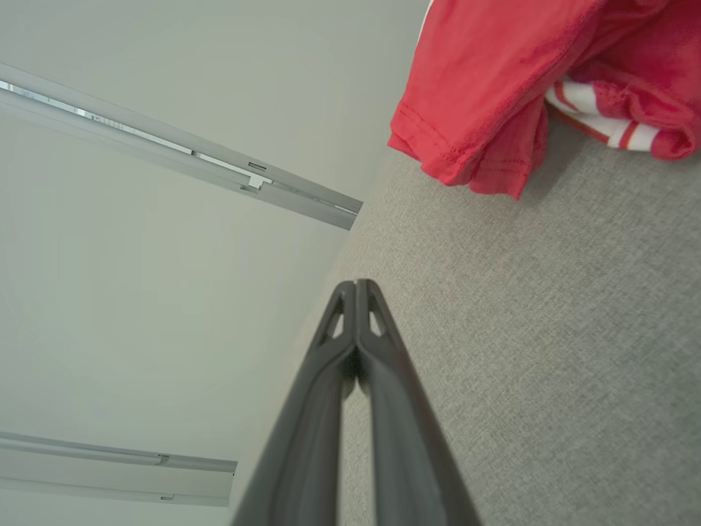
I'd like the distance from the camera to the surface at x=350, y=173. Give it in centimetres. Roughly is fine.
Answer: 70 cm
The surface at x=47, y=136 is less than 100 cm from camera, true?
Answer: Yes
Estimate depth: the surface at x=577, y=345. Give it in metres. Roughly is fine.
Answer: 0.15 m
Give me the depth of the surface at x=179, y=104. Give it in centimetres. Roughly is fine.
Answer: 59 cm
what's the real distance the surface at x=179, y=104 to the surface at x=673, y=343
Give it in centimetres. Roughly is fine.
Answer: 68 cm
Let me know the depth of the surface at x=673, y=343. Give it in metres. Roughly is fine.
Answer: 0.12 m
